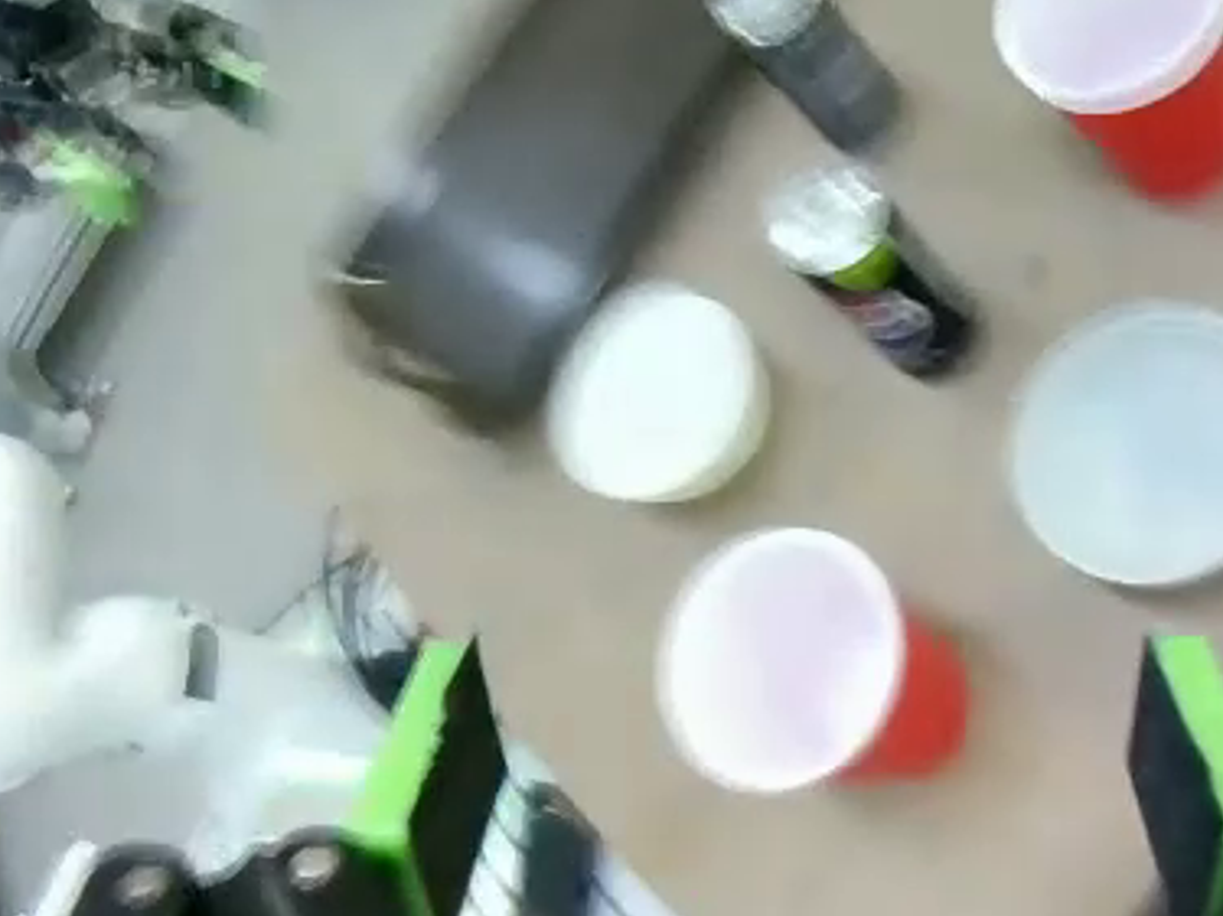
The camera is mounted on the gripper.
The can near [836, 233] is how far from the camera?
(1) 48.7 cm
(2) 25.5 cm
(1)
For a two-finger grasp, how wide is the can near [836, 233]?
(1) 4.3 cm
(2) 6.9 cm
(1)
